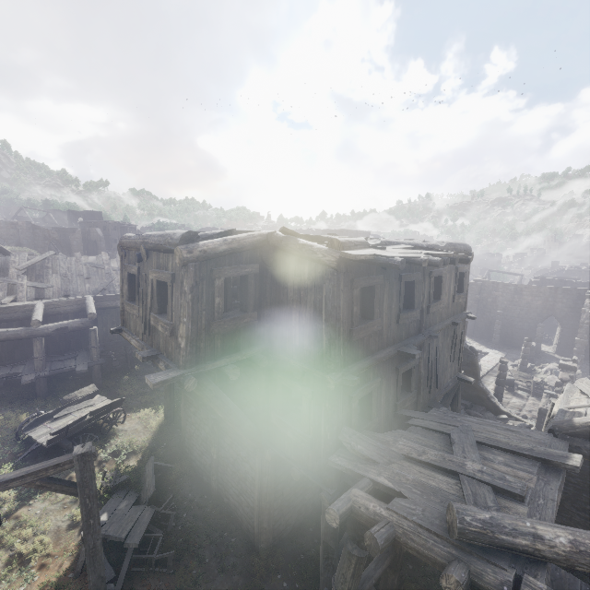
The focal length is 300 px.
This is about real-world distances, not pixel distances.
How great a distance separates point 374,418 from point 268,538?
4852 millimetres

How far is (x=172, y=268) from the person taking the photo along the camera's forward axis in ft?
22.0

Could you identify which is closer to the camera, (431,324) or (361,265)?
(361,265)

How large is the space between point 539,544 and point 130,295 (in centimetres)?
1028

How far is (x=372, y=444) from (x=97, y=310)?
1782 cm

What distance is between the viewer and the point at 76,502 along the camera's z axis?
962cm

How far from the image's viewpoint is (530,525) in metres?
3.90

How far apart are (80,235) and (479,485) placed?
52192 millimetres

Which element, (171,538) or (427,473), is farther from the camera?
(171,538)

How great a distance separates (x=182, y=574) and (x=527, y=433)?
9.50 metres

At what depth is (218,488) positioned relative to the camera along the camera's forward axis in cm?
1027

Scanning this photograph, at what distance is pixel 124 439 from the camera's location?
1231 cm

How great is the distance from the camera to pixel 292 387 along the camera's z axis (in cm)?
733

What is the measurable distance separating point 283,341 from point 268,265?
80.6 inches

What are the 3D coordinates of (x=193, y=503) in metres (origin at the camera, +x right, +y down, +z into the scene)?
(-3.48, 7.13, 10.07)

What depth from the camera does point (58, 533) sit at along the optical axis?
8594mm

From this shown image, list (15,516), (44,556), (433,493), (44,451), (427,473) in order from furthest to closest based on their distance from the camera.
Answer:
(44,451) → (15,516) → (44,556) → (427,473) → (433,493)

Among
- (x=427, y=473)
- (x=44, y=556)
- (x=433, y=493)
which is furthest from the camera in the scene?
(x=44, y=556)

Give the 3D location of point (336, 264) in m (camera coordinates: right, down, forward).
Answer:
(0.86, -0.65, 6.21)

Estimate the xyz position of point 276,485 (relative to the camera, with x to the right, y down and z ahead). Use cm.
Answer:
(-56, 563, 873)

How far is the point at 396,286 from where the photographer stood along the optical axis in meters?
8.30

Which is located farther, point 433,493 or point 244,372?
point 244,372

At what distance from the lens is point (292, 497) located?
932cm
